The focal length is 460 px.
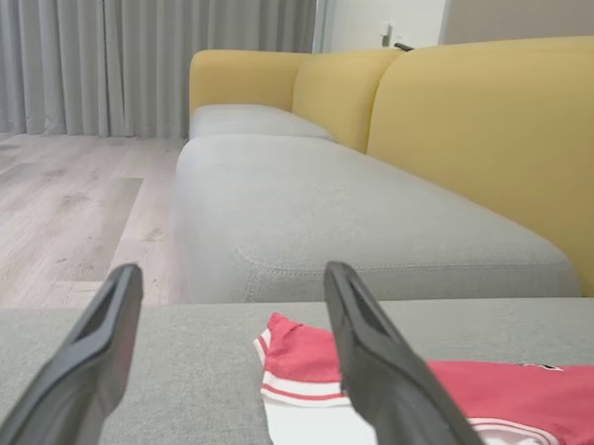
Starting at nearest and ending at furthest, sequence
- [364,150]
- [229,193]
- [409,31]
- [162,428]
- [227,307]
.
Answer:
[162,428] → [227,307] → [229,193] → [364,150] → [409,31]

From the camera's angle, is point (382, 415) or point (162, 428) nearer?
point (382, 415)

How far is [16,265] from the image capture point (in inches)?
47.46

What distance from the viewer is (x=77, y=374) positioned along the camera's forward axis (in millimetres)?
66

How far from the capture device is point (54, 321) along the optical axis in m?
0.359

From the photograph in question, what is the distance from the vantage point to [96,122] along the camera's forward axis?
11.086 feet

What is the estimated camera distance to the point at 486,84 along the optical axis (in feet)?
3.509

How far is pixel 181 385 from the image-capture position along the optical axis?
283mm

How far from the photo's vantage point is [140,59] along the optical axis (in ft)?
10.909

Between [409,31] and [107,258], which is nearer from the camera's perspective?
[107,258]

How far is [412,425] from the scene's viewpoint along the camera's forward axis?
0.070 m

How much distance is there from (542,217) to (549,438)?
70.4 cm

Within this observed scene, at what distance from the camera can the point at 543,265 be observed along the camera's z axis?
719 millimetres

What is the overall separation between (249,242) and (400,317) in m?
0.288

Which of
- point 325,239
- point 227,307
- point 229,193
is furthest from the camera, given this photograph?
point 229,193

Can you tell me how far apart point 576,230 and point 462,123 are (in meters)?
0.425

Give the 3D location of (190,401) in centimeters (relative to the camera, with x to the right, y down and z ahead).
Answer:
(-6.5, 11.0, 26.9)

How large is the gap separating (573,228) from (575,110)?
0.649ft

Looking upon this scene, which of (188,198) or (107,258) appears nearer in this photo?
(188,198)

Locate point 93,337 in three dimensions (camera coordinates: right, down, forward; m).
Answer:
(-0.035, 0.020, 0.074)

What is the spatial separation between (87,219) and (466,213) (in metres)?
1.326

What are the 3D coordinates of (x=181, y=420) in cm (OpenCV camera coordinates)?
(-6.7, 11.5, 25.3)

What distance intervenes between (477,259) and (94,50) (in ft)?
11.040
